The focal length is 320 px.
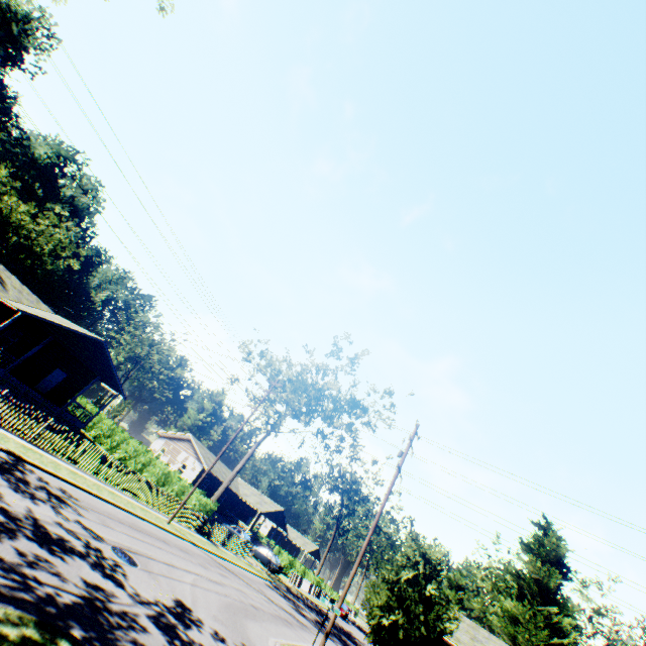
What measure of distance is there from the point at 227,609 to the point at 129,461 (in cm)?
2329

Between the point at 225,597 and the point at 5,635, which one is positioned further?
the point at 225,597

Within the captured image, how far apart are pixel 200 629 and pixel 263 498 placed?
4573cm

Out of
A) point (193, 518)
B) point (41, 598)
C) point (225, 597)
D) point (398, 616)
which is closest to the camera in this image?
point (41, 598)

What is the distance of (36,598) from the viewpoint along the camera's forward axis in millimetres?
5938

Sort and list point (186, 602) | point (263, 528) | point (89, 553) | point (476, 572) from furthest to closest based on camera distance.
point (263, 528), point (476, 572), point (186, 602), point (89, 553)

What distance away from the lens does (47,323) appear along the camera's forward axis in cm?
2375

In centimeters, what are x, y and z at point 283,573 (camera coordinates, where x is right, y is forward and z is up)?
(-583, 4725, -3669)

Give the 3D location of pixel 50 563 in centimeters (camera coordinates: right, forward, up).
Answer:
(-614, 729, -543)

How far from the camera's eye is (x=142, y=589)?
30.7ft

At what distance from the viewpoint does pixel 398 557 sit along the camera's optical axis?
15.6m

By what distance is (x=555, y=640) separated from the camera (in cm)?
2877

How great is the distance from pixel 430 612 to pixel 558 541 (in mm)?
28302

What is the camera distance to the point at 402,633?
46.2 feet

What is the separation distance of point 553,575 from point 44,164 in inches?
4059

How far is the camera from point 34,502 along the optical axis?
382 inches

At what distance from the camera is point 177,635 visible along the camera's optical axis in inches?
328

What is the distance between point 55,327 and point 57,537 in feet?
68.6

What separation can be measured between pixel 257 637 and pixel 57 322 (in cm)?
2376

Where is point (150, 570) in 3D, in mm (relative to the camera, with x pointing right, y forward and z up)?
(-5990, 11242, -8625)

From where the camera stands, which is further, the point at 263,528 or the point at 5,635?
the point at 263,528

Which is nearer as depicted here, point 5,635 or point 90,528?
point 5,635

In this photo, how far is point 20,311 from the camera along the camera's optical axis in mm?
21953
